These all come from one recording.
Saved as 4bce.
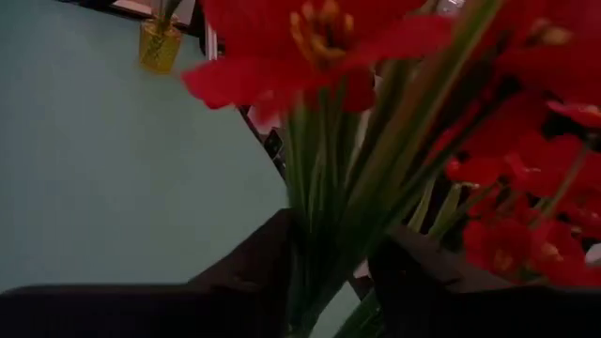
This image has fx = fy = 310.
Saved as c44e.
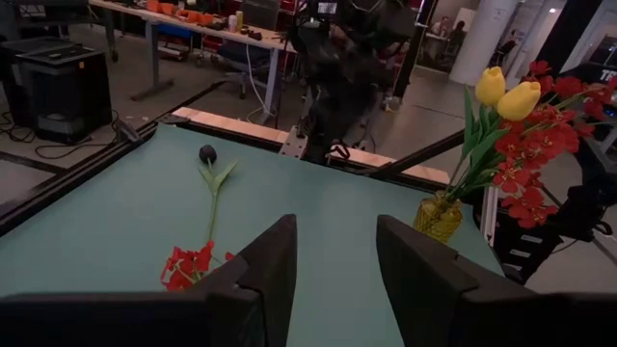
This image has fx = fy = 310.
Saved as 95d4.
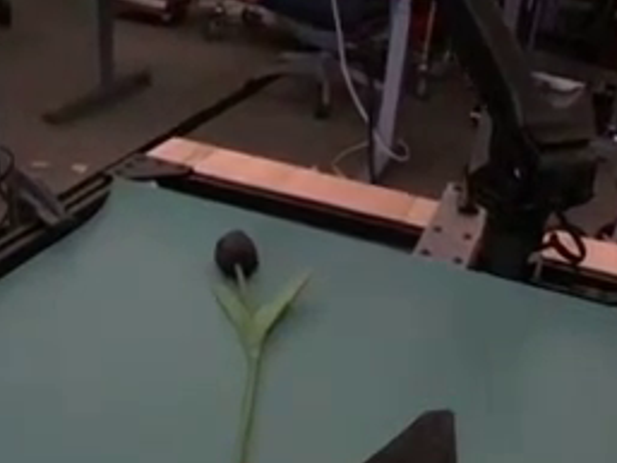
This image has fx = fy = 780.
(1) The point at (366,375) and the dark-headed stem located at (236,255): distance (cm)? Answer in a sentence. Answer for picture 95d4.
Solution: The segment joining the point at (366,375) and the dark-headed stem located at (236,255) has a length of 16.9 centimeters.
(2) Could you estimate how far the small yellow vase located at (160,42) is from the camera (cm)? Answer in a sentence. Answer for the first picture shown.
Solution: The small yellow vase located at (160,42) sits 55.9 centimeters from the camera.
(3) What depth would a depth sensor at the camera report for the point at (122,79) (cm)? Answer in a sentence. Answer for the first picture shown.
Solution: The point at (122,79) lies at roughly 51.2 centimeters from the camera.
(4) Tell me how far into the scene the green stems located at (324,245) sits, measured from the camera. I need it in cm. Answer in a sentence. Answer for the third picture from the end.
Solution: The camera sees the green stems located at (324,245) at a depth of 8.7 centimeters.
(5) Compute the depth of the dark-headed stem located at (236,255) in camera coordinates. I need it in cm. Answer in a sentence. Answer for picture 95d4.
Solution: The camera is separated from the dark-headed stem located at (236,255) by 68.5 centimeters.
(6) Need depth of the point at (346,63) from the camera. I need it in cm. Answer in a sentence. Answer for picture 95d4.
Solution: The camera is separated from the point at (346,63) by 349.8 centimeters.
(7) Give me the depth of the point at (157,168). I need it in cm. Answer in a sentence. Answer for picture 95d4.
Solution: From where the picture was taken, the point at (157,168) is about 84.7 centimeters away.
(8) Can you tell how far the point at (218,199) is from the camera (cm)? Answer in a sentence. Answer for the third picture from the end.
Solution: In camera coordinates, the point at (218,199) has a depth of 41.0 centimeters.
